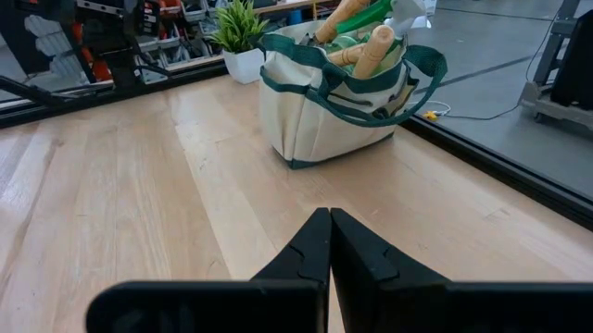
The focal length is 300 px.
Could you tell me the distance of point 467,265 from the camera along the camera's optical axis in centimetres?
25.4

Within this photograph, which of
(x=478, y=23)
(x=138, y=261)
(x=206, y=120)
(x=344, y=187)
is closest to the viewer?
(x=138, y=261)

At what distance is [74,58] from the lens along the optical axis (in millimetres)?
2368

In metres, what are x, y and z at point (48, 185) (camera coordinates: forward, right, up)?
(0.411, -0.346, -0.024)

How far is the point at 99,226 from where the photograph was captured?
33.7cm

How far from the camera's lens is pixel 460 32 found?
3904 mm

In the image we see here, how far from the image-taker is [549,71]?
2.167 metres

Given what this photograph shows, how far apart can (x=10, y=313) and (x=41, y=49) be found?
2816 mm

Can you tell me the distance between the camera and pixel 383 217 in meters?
0.309

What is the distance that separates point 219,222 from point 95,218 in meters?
0.153

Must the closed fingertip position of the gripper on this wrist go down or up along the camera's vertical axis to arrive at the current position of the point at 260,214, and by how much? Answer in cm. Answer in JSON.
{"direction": "down", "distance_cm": 3.2}

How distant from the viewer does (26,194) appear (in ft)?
1.306

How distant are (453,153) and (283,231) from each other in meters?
0.235

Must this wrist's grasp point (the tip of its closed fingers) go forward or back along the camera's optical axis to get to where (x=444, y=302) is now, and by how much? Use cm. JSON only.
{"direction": "back", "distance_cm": 7.4}

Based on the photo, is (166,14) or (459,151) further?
(166,14)

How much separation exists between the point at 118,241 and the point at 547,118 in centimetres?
257.2

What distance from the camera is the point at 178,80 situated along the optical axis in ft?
2.254

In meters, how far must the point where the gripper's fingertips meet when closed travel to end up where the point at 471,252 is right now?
0.219

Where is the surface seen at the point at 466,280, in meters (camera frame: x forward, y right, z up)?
(0.243, 0.139, -0.093)

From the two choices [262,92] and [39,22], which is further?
[39,22]

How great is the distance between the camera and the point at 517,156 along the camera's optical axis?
5.636ft

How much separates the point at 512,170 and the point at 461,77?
287.8 centimetres

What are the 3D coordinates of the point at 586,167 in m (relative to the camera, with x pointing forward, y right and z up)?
(1.584, 1.543, 0.001)

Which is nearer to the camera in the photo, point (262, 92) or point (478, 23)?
point (262, 92)

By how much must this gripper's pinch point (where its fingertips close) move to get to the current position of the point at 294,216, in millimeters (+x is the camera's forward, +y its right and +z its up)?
(213, -14, -34)

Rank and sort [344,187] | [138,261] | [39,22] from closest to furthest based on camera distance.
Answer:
1. [138,261]
2. [344,187]
3. [39,22]

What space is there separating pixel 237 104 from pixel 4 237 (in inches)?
14.90
